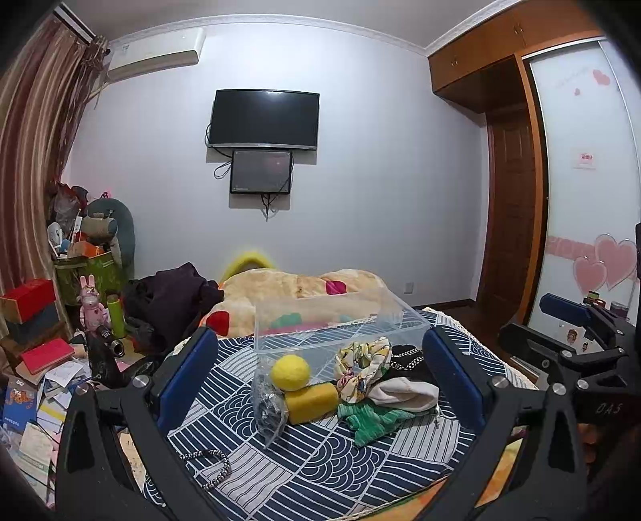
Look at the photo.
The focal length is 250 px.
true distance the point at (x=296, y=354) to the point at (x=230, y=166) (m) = 1.4
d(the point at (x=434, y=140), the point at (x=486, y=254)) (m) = 1.2
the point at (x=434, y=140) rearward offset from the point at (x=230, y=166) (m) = 0.4
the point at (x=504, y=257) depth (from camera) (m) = 1.8
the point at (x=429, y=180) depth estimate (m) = 1.9
